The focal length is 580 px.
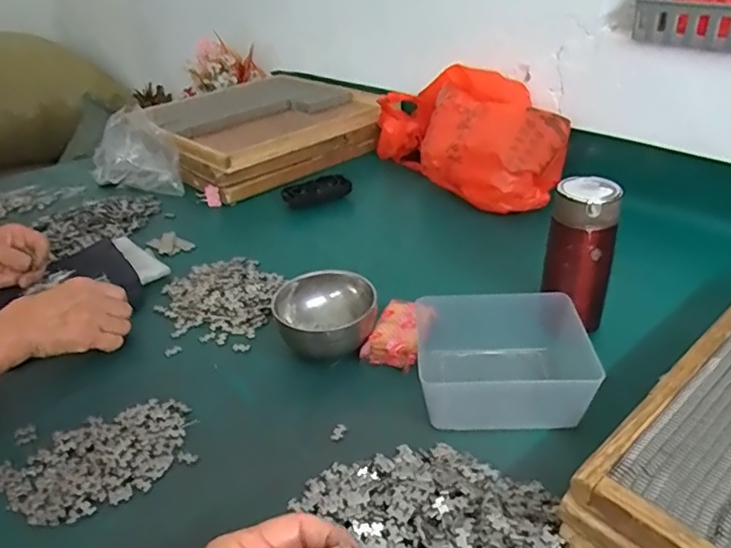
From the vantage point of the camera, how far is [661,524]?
1.114 ft

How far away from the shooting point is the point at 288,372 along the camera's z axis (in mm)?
610

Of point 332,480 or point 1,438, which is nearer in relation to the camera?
point 332,480

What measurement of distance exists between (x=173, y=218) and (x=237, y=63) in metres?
0.676

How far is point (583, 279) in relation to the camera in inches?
22.70

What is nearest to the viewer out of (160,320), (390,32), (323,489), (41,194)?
(323,489)

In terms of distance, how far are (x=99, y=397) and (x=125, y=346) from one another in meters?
0.067

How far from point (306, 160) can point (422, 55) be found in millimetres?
666

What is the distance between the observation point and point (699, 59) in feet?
2.371

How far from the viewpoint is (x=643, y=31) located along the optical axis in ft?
2.467

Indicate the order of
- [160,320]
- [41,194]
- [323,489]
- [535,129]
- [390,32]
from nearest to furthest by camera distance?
1. [323,489]
2. [160,320]
3. [535,129]
4. [41,194]
5. [390,32]

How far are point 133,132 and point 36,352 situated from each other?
550 millimetres

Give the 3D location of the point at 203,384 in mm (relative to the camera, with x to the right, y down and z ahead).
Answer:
(-171, 117, 606)

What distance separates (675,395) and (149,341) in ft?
1.738

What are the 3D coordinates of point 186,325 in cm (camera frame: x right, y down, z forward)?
(-21.2, 6.1, 68.2)

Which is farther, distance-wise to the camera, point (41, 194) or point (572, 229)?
point (41, 194)

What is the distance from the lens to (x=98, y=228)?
2.916ft

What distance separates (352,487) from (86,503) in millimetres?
220

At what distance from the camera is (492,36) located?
150.9 cm

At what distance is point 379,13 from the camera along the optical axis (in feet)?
4.616

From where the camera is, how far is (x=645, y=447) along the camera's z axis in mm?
392

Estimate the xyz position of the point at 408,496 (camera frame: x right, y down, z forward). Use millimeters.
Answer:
(32, 170, 439)

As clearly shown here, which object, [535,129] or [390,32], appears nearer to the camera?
[535,129]
